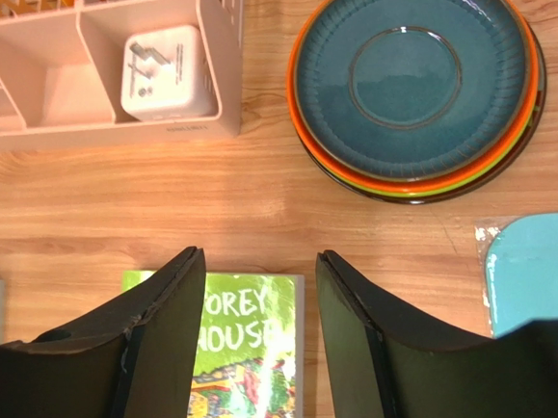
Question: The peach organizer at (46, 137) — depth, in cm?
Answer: Roughly 31.9 cm.

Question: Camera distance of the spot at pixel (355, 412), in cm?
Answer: Its depth is about 9.0 cm.

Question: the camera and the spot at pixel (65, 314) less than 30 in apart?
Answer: Yep.

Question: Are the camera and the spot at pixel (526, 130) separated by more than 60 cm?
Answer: Nope.

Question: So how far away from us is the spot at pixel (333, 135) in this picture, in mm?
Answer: Estimated at 269 mm.

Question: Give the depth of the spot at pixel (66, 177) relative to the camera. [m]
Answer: 0.345 m or so.

